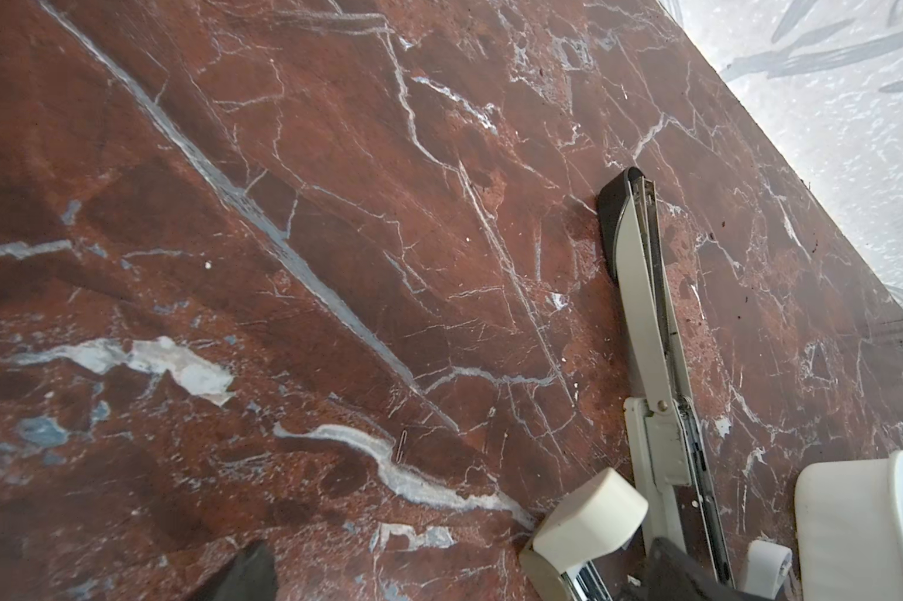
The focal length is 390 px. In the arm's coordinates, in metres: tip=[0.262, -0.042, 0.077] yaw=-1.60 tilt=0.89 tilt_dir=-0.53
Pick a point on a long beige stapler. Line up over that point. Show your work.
Long beige stapler: at (642, 316)
Going straight down, the gripper lands at: (361, 525)
Error right in the picture ~ 0.160 m
Error up in the picture ~ 0.101 m
Picture right, in the arm's axes = (cos(yaw), sin(yaw)) = (cos(-1.60), sin(-1.60)) = (-0.029, -1.000)
Picture up, in the arm's axes = (-sin(yaw), cos(yaw)) = (1.000, -0.029)
Move = error right * picture right + error up * picture up = 0.160 * (-0.029, -1.000) + 0.101 * (1.000, -0.029) = (0.096, -0.163) m
New position = tip + move = (0.262, -0.042) + (0.096, -0.163) = (0.358, -0.205) m
Length of the move = sqrt(0.096**2 + (-0.163)**2) = 0.189 m
Lined up to begin with (within 0.02 m)? 0.189 >= 0.02, so no
